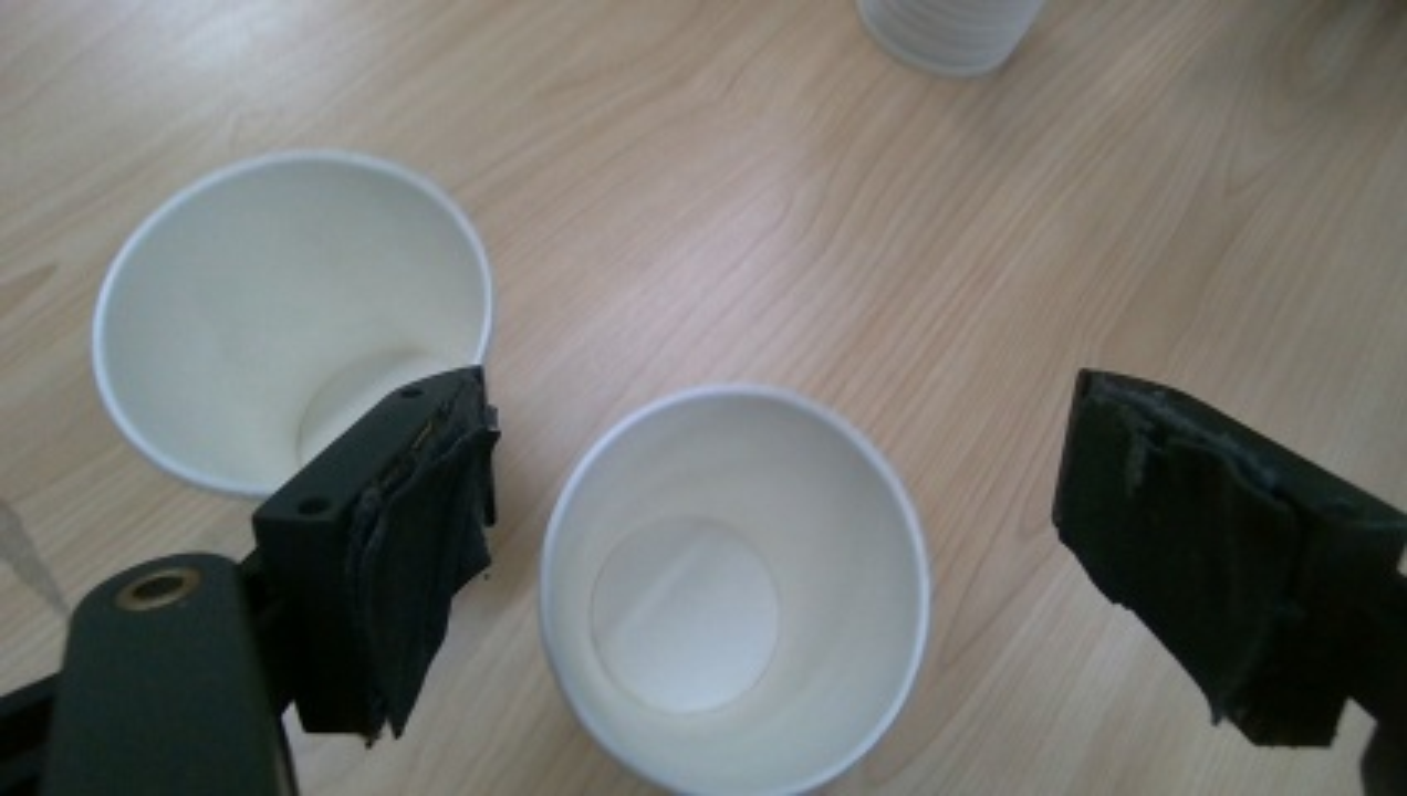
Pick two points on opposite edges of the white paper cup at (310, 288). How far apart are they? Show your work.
Actual size ≈ 7.3 cm
Endpoints: (113, 412), (453, 199)
Apparent size = √((453 − 113)² + (412 − 199)²) = 401 px
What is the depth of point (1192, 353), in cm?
26.2
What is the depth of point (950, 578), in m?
0.217
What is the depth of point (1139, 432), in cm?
8.3
